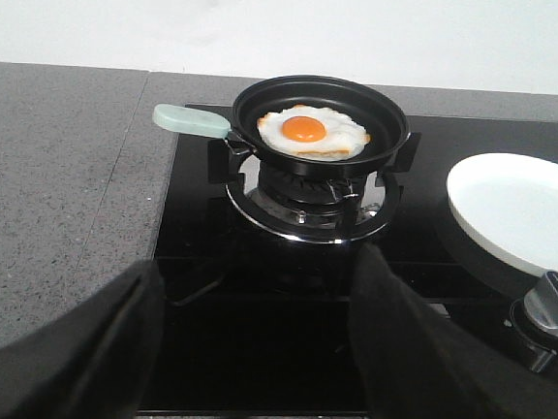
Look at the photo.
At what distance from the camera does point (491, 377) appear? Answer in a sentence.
Measured from the camera, point (491, 377) is 7.4 cm away.
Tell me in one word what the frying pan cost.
Unknown
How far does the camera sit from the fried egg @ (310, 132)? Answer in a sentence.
In this image, the depth of the fried egg @ (310, 132) is roughly 43.8 cm.
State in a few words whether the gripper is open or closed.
It is open
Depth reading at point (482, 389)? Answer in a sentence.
The distance from the camera to point (482, 389) is 7.1 cm.
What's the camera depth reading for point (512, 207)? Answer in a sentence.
Measured from the camera, point (512, 207) is 49.3 cm away.
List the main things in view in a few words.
Pan, fried egg, hob, white plate, counter
